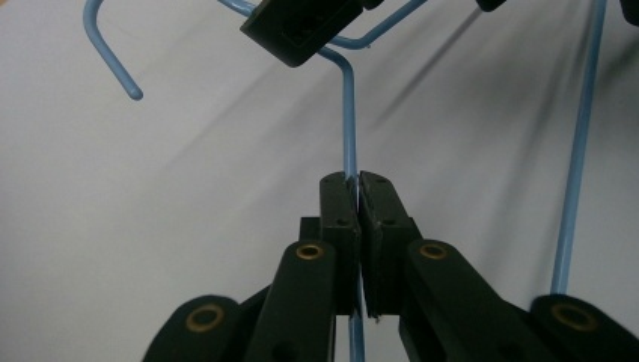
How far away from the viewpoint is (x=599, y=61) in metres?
0.162

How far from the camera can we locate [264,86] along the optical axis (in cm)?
19.5

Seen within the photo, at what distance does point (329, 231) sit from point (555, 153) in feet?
0.439

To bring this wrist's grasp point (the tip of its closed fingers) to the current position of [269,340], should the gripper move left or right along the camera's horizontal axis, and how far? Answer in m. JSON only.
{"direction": "left", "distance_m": 0.017}

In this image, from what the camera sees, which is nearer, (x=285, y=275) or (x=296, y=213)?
(x=285, y=275)

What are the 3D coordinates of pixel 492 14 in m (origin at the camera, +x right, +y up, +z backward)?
(0.097, 0.094, -0.182)

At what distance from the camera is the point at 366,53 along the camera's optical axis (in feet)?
0.620

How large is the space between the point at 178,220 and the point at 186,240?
1.2 cm

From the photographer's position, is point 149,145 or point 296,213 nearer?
point 296,213

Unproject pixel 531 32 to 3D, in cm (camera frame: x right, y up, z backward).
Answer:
(11.3, 8.0, -17.4)

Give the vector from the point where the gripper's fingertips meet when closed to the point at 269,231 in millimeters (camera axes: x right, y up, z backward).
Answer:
(-35, -18, -52)

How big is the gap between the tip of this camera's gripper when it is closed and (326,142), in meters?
0.068

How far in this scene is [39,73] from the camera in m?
0.236

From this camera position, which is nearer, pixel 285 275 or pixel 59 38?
pixel 285 275

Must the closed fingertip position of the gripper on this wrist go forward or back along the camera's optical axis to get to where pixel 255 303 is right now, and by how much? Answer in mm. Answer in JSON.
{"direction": "back", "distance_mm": 50}

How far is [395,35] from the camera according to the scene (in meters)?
0.189

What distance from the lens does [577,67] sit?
16.3 cm

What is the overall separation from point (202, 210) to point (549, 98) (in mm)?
186

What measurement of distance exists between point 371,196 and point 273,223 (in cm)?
8.7

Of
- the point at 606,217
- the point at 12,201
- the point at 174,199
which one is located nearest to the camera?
the point at 606,217

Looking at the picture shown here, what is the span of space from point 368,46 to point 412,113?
51mm

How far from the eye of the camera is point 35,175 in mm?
205

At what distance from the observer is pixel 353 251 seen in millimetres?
77

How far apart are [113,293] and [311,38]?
16.0 centimetres

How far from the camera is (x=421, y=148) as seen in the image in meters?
0.164

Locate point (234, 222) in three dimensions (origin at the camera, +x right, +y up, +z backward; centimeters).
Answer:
(-4.4, -2.1, -17.0)

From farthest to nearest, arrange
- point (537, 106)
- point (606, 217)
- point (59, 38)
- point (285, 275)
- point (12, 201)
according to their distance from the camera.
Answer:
point (59, 38)
point (12, 201)
point (537, 106)
point (606, 217)
point (285, 275)
